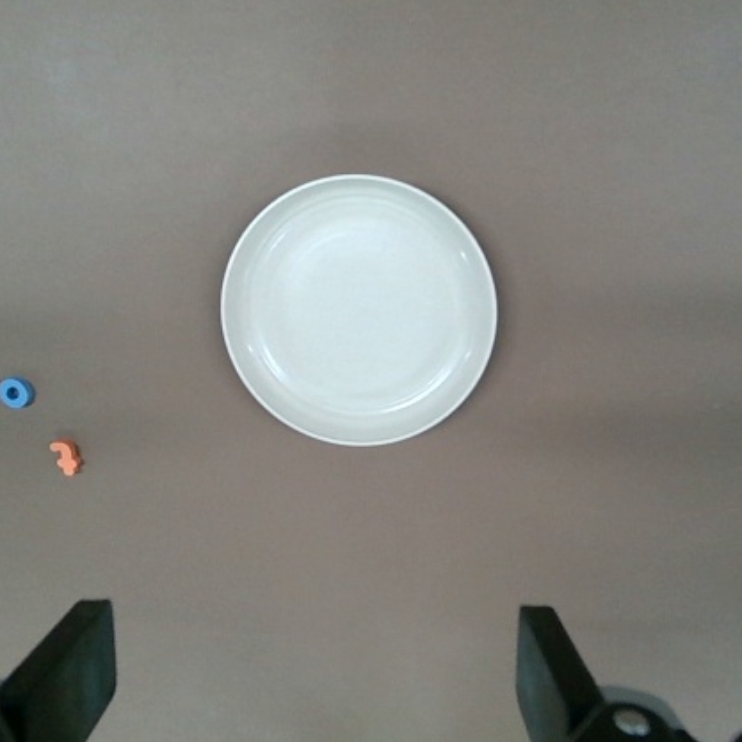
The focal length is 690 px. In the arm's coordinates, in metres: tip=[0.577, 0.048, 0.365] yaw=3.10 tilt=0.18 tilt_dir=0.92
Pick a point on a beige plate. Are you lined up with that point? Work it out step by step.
Beige plate: at (360, 312)
Spot straight below the gripper: (397, 322)
Offset right in the image ≈ -0.028 m
Offset up in the image ≈ 0.008 m
Image right, in the arm's axes = (cos(yaw), sin(yaw)) = (cos(3.10), sin(3.10)) = (-0.999, 0.042)
Image up, in the arm's axes = (-sin(yaw), cos(yaw)) = (-0.042, -0.999)
Move = offset right · image right + offset up · image up = -0.028 · (-0.999, 0.042) + 0.008 · (-0.042, -0.999) = (0.028, -0.009) m
Goal = tip + move = (0.577, 0.048) + (0.028, -0.009) = (0.605, 0.039) m
Distance to move = √(0.028² + (-0.009)²) = 0.029 m
Lined up (within 0.02 m)? 0.029 ≥ 0.02, so no
